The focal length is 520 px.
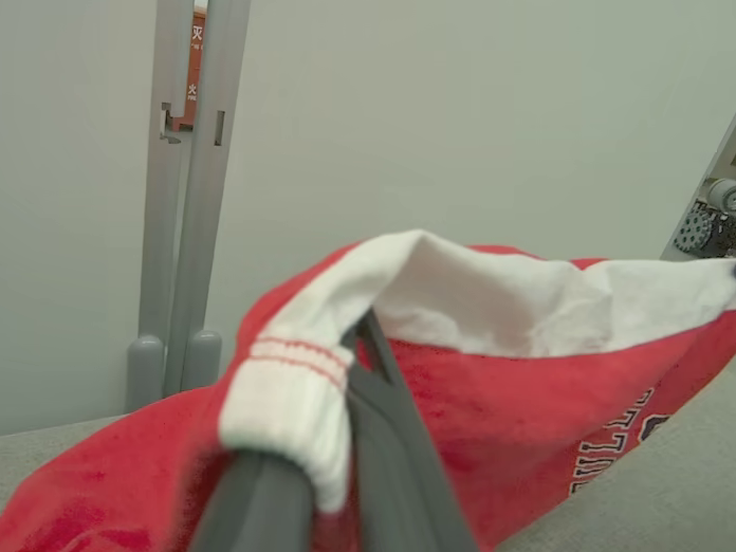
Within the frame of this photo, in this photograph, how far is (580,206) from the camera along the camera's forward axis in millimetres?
893

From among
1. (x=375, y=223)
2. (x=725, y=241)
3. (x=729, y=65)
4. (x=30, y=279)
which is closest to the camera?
(x=30, y=279)

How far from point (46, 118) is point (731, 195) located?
9.213 ft

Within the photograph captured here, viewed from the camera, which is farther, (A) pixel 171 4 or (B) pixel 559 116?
(B) pixel 559 116

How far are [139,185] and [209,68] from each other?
133 millimetres

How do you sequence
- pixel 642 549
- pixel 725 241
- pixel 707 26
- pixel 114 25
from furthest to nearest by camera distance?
pixel 725 241 > pixel 707 26 > pixel 114 25 > pixel 642 549

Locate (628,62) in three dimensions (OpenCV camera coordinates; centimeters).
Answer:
(37.7, -31.1, 78.7)

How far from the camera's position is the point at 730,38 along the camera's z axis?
891mm

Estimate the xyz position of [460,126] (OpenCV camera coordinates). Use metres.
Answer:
(0.117, -0.191, 0.674)

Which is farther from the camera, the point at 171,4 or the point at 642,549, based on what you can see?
the point at 171,4

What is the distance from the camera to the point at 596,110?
80.0 centimetres

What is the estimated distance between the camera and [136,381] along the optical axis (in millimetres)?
590

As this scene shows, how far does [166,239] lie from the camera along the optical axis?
0.53 metres

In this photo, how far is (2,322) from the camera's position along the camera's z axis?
18.64 inches

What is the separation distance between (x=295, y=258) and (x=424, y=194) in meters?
0.20

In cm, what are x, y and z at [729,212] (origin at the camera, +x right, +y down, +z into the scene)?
(163.4, -29.1, 249.1)

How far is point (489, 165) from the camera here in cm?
73.6

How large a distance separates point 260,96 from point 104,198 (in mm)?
185

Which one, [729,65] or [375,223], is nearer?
[375,223]

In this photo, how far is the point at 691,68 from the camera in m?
0.87

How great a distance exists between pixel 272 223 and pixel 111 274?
0.18 metres

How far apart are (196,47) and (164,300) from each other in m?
0.27

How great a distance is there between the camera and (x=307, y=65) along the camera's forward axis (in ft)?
1.72
